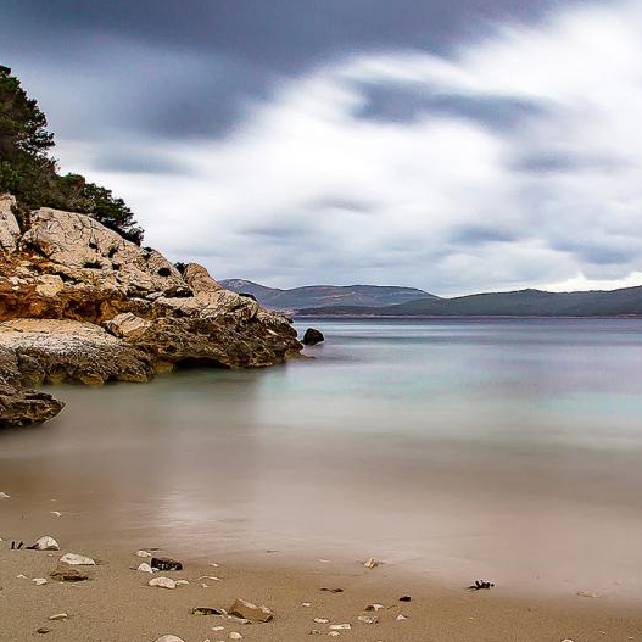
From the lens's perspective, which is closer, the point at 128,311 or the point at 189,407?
the point at 189,407

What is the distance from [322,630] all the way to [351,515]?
296 cm

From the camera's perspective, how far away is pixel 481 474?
348 inches

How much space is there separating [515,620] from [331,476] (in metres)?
4.52

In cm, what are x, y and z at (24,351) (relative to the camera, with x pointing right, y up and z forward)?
(-696, -72, 1655)

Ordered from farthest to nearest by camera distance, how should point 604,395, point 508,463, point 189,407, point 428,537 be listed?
point 604,395, point 189,407, point 508,463, point 428,537

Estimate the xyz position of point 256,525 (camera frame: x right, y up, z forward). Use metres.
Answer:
(-0.59, -1.88, 6.45)

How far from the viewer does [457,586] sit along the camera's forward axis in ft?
16.0

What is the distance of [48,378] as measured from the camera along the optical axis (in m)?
16.7

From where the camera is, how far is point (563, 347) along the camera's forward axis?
45147 mm

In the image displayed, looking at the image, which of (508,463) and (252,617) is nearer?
(252,617)

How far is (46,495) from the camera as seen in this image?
7.31m

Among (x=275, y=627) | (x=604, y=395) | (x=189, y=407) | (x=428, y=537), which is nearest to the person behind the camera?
(x=275, y=627)

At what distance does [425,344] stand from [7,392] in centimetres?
3999

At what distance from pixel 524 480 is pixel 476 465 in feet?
3.19

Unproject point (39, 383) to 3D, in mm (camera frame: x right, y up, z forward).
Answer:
(-6589, -1458, 16465)

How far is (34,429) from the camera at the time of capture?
10.8 m

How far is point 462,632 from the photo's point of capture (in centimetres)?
399

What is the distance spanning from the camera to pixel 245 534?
20.2ft

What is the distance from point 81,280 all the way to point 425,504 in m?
15.4

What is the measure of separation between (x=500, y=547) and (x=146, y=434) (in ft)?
23.8

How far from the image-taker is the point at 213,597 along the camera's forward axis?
4378mm

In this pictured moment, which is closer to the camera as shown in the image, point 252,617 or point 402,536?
point 252,617
